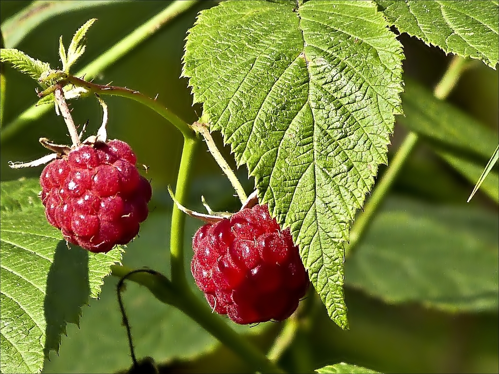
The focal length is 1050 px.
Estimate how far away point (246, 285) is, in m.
0.145
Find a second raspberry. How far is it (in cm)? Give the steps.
Pixel: (96, 195)
Edges: (70, 151), (125, 243)
Span in the image = √((125 − 70)² + (243 − 151)²) = 107 px
Real span ≈ 1.4 cm
Depth = focal length × real span ÷ span in the image = 1050 × 1.4 ÷ 107 = 13.7 cm
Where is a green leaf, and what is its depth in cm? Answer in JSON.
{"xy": [77, 45], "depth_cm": 13.7}
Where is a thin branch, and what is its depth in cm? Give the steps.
Pixel: (221, 159)
Edges: (197, 123), (245, 200)
Span in the image = √((245 − 197)² + (200 − 123)²) = 91 px
Real span ≈ 1.3 cm
Depth = focal length × real span ÷ span in the image = 1050 × 1.3 ÷ 91 = 15.0 cm
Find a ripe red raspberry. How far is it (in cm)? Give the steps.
Pixel: (248, 268)
Edges: (207, 224), (292, 312)
Span in the image = √((292 − 207)² + (312 − 224)²) = 122 px
Real span ≈ 1.7 cm
Depth = focal length × real span ÷ span in the image = 1050 × 1.7 ÷ 122 = 14.6 cm
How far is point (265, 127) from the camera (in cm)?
13.4
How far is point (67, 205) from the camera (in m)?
0.139
